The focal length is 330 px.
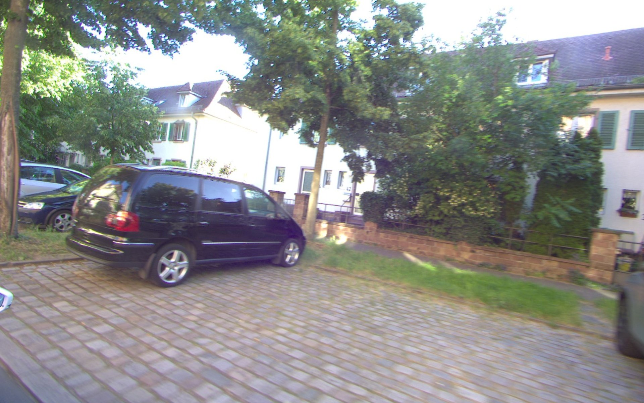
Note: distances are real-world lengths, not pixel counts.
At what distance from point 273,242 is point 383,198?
652 cm

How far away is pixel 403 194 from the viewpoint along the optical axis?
1129 centimetres

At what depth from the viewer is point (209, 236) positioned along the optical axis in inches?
211

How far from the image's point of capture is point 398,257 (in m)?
10.0

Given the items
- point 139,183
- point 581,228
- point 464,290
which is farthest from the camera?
point 581,228

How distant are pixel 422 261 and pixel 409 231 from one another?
7.11 feet

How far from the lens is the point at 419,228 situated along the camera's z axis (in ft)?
38.7

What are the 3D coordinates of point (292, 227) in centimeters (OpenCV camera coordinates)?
(-67, 36, 727)

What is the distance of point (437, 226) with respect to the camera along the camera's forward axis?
12.1 metres

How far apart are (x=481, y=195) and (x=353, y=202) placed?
787 centimetres

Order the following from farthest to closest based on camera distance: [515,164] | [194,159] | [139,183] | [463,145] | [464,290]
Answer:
[194,159] > [515,164] > [463,145] > [464,290] > [139,183]

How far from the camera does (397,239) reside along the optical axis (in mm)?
11849

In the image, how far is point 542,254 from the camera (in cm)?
979

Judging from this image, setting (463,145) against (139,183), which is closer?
(139,183)

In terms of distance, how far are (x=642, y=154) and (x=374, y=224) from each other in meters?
9.60

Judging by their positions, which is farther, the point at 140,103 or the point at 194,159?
the point at 194,159

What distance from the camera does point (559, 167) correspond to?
357 inches

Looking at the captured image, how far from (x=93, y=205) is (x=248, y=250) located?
2.47 metres

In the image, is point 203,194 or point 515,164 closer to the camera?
point 203,194

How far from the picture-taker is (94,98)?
14.3 meters

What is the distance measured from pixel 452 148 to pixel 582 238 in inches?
178

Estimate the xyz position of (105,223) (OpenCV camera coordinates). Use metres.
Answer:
(-3.02, 0.17, 4.58)

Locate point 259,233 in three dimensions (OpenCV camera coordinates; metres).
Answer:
(-1.24, 0.43, 6.44)
